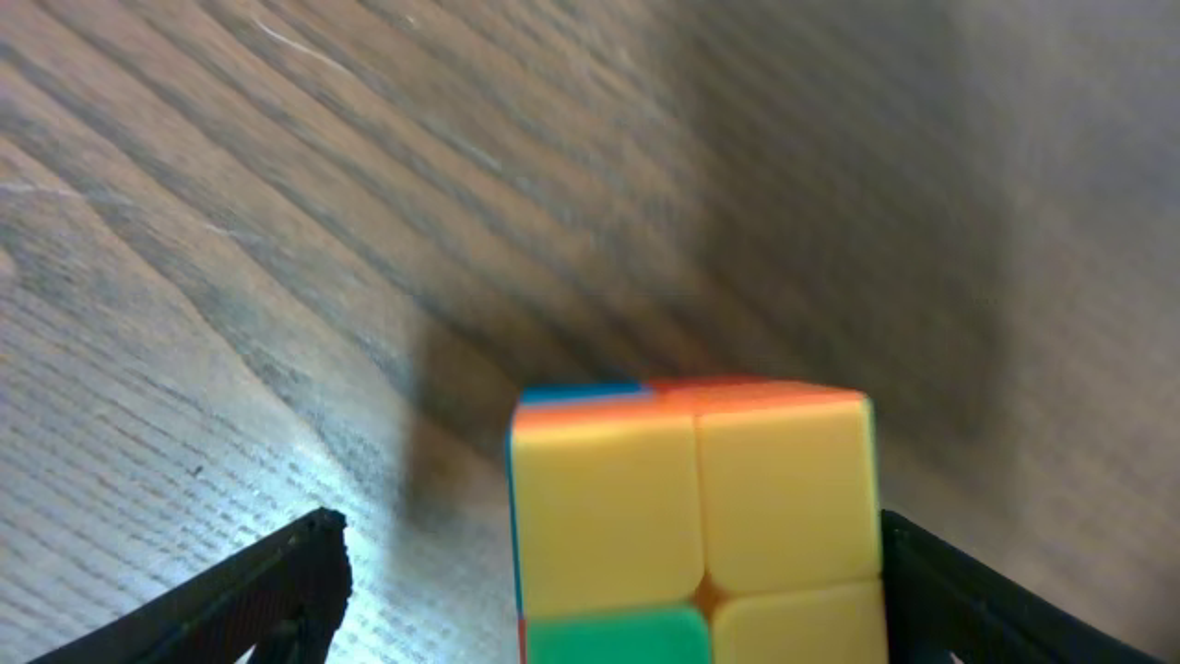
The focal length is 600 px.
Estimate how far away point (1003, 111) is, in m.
0.137
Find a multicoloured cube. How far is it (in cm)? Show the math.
Position in the image: (694, 486)
Edges: (513, 521), (876, 521)
Span in pixels = 876 − 513 = 363 px
Real span ≈ 4.9 cm
Depth = focal length × real span ÷ span in pixels = 600 × 4.9 ÷ 363 = 8.1 cm
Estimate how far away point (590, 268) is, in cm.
12.7
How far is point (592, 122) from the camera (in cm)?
12.7
